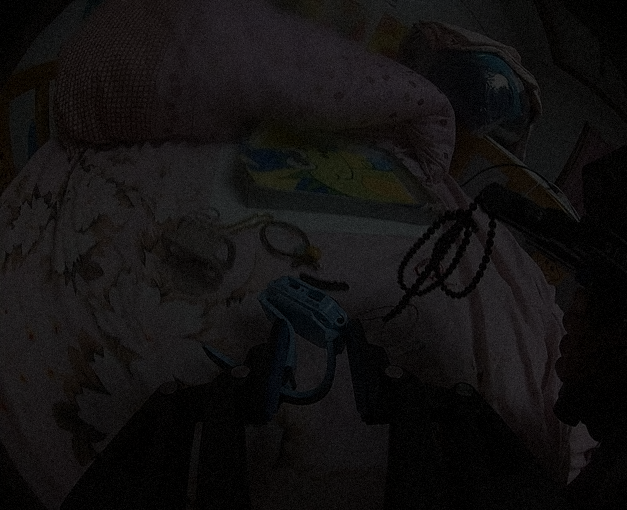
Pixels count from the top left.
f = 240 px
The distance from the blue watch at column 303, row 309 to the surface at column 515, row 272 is 498 mm.
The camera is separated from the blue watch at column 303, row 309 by 122 mm.
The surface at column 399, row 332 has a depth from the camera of 227 mm.
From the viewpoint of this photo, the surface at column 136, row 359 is 127 mm away.
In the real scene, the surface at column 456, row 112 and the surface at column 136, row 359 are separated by 815 mm, point to point.
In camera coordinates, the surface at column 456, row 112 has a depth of 492 mm.
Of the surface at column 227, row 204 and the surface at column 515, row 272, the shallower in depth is the surface at column 227, row 204.
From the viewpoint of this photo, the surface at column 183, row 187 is 270 mm away.
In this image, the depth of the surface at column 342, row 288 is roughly 243 mm.
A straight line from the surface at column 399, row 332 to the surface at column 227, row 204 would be 246 mm long.
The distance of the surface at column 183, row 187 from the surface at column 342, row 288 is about 237 mm.
